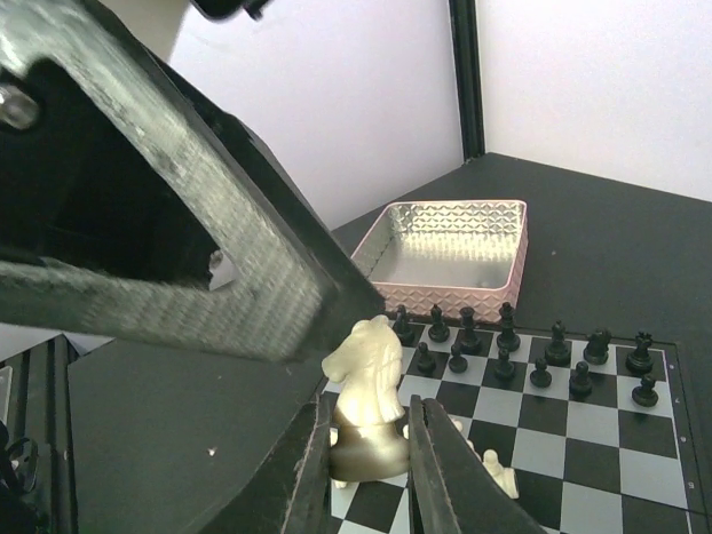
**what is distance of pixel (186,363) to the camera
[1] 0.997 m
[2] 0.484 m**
2

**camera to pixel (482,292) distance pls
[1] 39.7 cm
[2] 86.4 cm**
1

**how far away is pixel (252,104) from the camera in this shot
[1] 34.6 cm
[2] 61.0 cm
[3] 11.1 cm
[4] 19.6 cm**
2

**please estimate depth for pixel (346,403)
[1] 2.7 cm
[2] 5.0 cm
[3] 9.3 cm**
3

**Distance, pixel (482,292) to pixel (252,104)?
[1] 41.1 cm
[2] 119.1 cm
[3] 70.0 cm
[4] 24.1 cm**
1

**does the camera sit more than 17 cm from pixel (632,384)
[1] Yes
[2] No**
1

